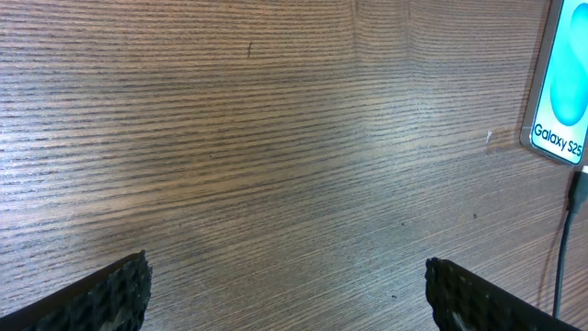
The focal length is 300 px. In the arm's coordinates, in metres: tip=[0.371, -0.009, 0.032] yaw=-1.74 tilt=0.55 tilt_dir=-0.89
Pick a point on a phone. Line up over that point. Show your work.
Phone: at (554, 131)
Spot straight below the gripper: (253, 233)
Error right in the picture ≈ 0.230 m
Error up in the picture ≈ 0.056 m
Picture right, in the arm's axes = (cos(yaw), sin(yaw)) = (cos(-1.74), sin(-1.74)) = (-0.168, -0.986)
Picture up, in the arm's axes = (-sin(yaw), cos(yaw)) = (0.986, -0.168)
Move = error right * picture right + error up * picture up = 0.230 * (-0.168, -0.986) + 0.056 * (0.986, -0.168) = (0.017, -0.236) m
Target = tip + move = (0.371, -0.009) + (0.017, -0.236) = (0.388, -0.245) m
Length of the move = sqrt(0.017^2 + (-0.236)^2) = 0.237 m
Lined up before moving (within 0.02 m)? 0.237 >= 0.02, so no
